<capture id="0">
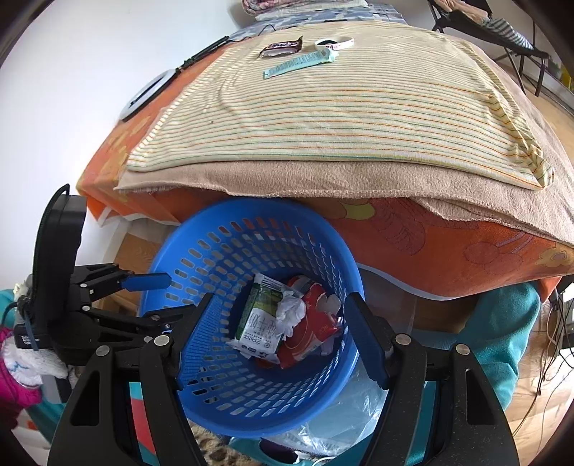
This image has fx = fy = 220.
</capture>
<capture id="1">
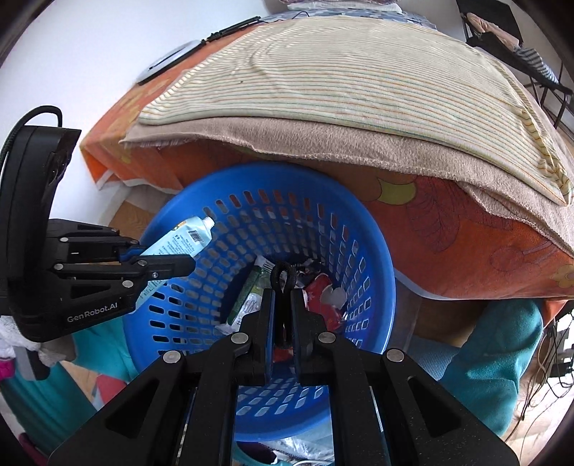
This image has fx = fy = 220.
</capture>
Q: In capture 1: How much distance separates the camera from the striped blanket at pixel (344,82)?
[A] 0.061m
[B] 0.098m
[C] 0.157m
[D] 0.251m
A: C
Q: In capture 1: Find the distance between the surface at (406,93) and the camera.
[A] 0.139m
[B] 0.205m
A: A
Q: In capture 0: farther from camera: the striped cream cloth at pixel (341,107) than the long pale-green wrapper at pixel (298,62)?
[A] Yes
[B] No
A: B
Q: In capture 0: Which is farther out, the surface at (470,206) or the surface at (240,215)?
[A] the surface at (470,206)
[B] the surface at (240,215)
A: B
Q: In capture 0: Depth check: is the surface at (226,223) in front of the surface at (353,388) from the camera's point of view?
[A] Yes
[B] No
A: A
